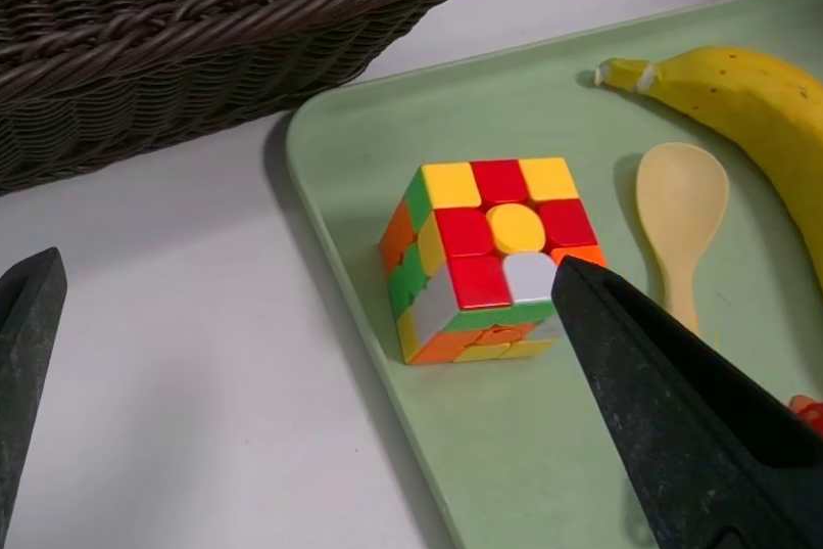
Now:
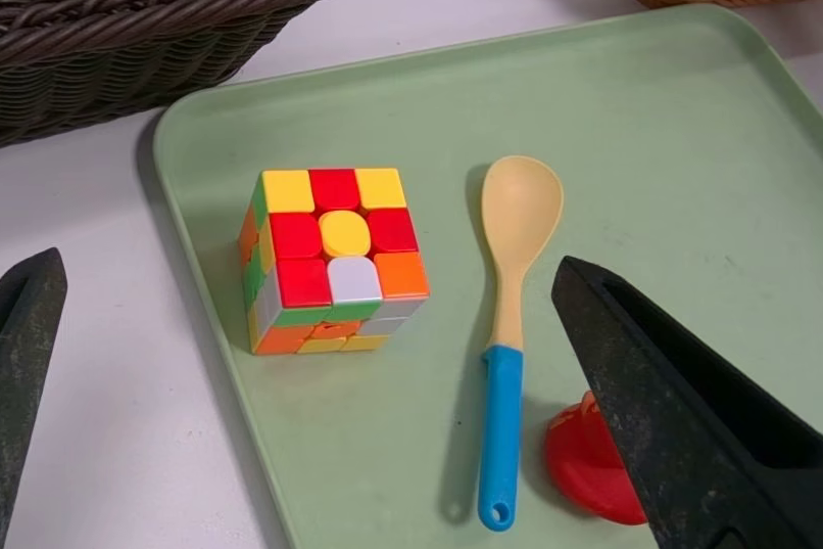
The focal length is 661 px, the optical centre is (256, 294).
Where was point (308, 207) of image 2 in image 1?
[474, 201]
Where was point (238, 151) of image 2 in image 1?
[373, 151]
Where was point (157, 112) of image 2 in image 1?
[284, 115]
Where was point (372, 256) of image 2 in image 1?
[548, 251]
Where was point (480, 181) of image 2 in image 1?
[632, 172]
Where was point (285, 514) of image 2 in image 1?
[461, 538]
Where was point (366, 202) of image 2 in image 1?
[534, 194]
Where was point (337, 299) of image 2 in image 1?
[516, 298]
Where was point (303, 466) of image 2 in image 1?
[471, 485]
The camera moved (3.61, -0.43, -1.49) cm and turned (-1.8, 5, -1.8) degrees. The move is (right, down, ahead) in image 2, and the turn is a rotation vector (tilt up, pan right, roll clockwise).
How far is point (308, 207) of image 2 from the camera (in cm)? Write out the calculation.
In image 1: (474, 201)
Lens distortion: small
Without the rotation = (474, 201) rotated by (1.8, -5, 1.8) degrees = (416, 188)
Parallax in x = 416 − 308 = 108 px
Pixels from centre = 416 − 256 = 160 px
Depth = (focal length × move right − pixels from centre × move ahead) / parallax = (661 × 3.61 − 160 × (-1.49)) / 108 = (2386.21 − (-238.4)) / 108 = 2624.61 / 108 = 24.3 cm
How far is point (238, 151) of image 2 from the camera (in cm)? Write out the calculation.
In image 1: (373, 151)
Lens distortion: small
Without the rotation = (373, 151) rotated by (1.8, -5, 1.8) degrees = (320, 134)
Parallax in x = 320 − 238 = 82 px
Pixels from centre = 320 − 256 = 64 px
Depth = (focal length × move right − pixels from centre × move ahead) / parallax = (661 × 3.61 − 64 × (-1.49)) / 82 = (2386.21 − (-95.36)) / 82 = 2481.57 / 82 = 30.3 cm
